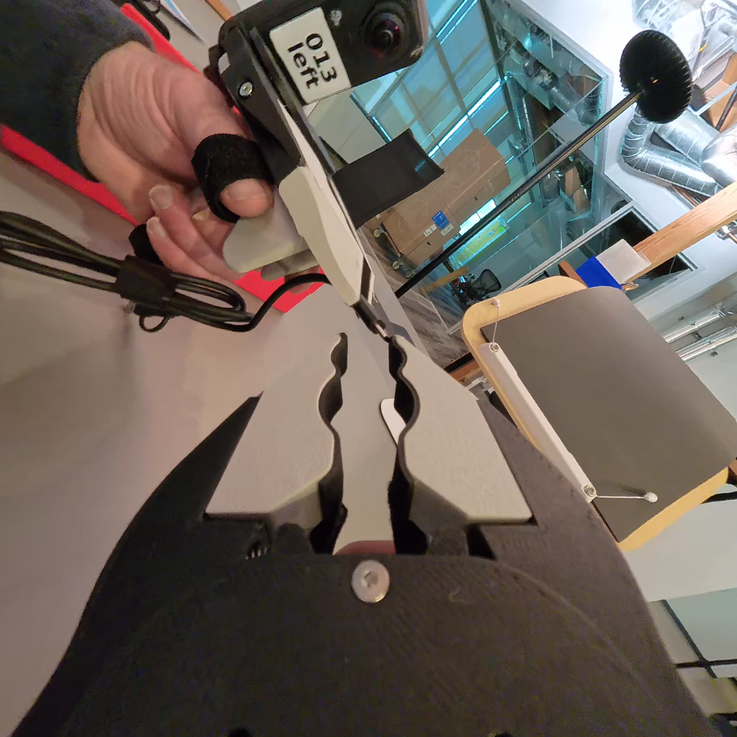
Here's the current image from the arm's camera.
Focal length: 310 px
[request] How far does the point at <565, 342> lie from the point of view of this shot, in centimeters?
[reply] Approximately 43.3 centimeters
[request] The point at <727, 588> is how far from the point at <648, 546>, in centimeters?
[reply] Approximately 65.6 centimeters
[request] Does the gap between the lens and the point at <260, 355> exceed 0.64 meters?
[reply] No
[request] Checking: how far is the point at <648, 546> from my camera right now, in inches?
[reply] Approximately 138.8 inches
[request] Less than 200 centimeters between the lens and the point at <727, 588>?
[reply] No
